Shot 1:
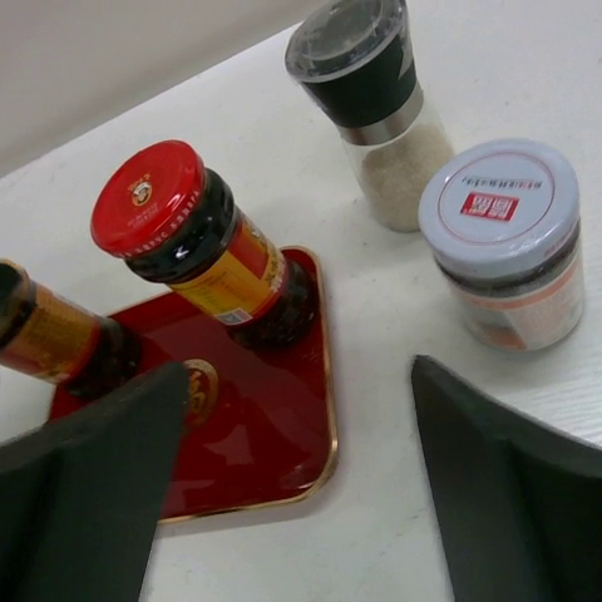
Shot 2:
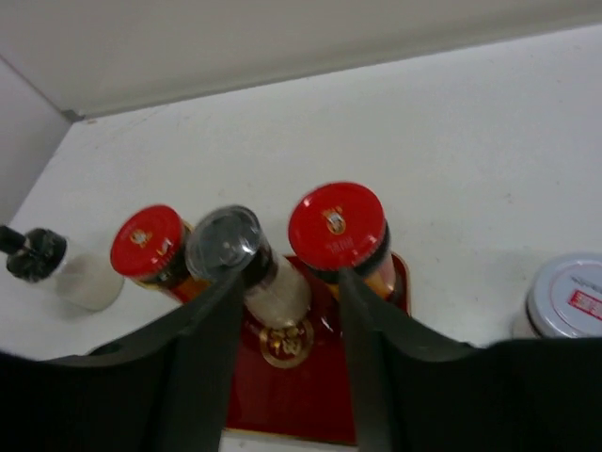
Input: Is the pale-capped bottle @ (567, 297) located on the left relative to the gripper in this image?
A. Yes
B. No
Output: B
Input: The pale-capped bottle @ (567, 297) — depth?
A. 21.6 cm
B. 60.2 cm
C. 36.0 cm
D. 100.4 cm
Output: A
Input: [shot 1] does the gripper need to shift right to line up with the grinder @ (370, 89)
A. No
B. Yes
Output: B
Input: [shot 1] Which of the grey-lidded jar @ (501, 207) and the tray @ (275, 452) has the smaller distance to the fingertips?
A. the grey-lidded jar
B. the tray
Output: A
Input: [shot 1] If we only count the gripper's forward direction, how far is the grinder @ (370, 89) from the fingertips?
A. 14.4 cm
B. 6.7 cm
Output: A
